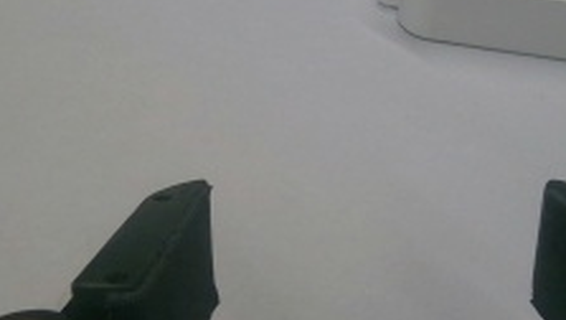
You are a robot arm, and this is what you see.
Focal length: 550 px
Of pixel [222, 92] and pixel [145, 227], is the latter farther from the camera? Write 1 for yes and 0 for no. 0
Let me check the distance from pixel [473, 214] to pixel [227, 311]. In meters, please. 0.095 m.
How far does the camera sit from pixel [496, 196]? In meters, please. 0.204 m.
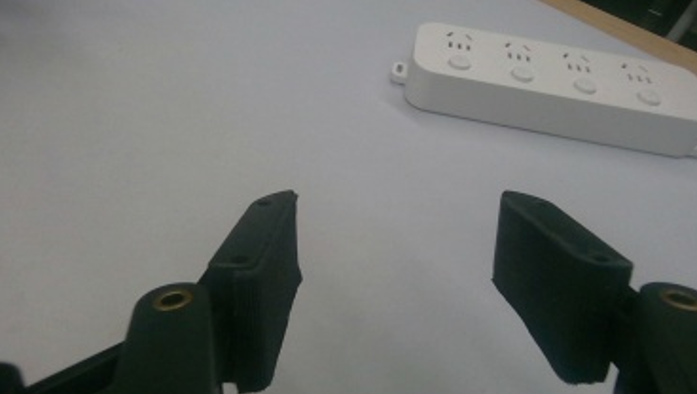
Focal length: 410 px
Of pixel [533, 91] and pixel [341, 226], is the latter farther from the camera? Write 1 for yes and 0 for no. 0
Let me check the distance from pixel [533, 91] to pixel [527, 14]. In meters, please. 0.183 m.
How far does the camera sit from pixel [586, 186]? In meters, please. 0.252 m.
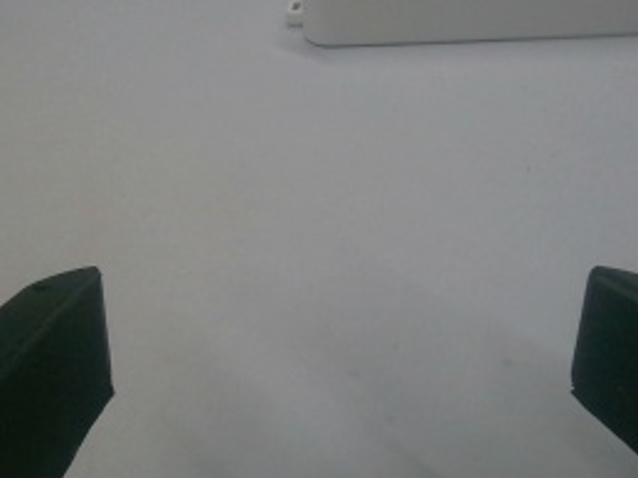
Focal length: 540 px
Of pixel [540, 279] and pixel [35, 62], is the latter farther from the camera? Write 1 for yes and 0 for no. 1
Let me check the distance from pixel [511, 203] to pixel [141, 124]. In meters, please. 0.162 m.
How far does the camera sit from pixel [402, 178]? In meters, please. 0.204 m.
